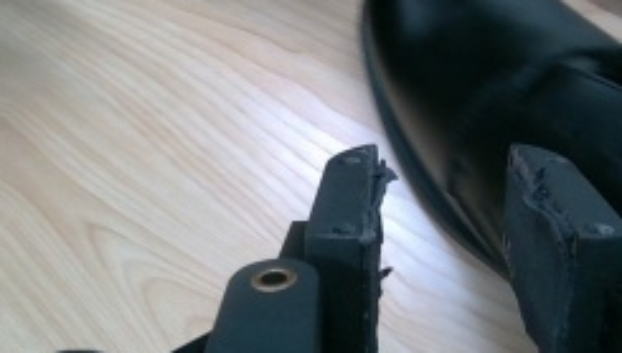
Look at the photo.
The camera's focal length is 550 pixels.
distance from camera to pixel (514, 133): 0.129 m
camera range to pixel (161, 224): 0.263 m
pixel (64, 123) farther than pixel (547, 349) by: 0.241 m
